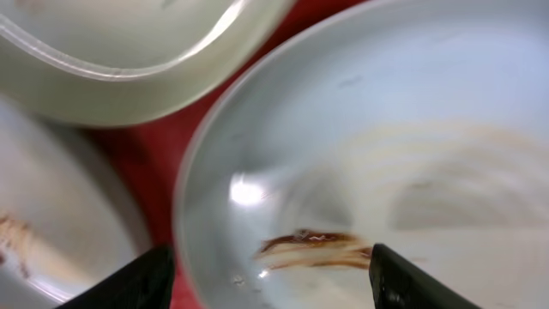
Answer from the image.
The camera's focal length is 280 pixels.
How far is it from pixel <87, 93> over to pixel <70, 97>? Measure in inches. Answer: It's about 0.3 inches.
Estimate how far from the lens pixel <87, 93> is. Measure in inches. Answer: Its depth is about 4.4 inches.
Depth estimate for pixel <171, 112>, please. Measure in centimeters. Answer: Around 10.7 centimeters.
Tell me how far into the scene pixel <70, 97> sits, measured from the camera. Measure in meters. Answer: Roughly 0.112 meters from the viewpoint.
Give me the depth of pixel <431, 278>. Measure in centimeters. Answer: The depth is 6.8 centimeters.
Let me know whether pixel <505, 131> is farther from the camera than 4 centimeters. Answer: yep
